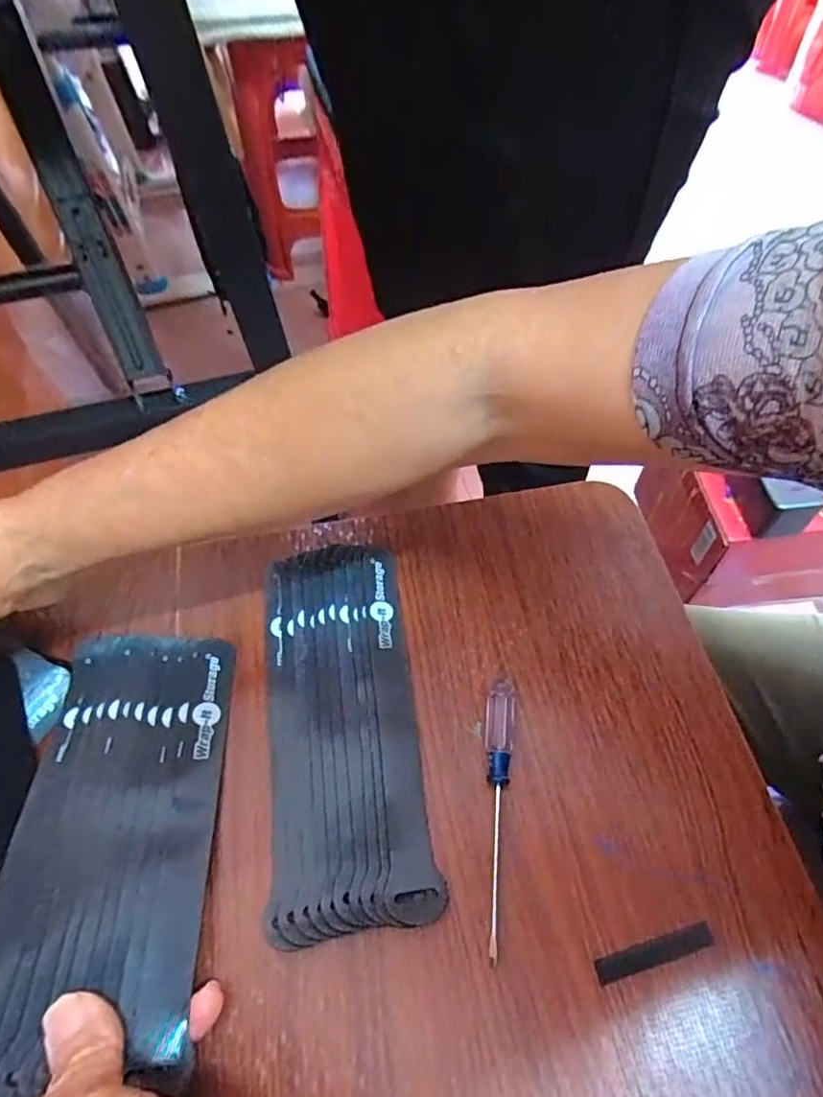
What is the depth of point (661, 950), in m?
0.246
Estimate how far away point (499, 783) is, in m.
0.266
